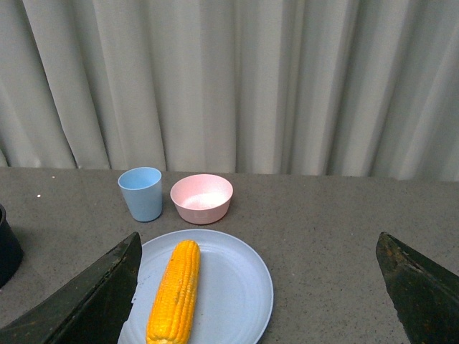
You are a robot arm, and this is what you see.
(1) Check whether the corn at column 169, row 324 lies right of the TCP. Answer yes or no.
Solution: no
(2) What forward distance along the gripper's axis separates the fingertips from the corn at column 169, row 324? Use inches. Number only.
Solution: 4.4
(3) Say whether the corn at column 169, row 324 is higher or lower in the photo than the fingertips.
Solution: lower
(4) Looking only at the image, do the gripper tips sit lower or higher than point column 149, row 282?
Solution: higher
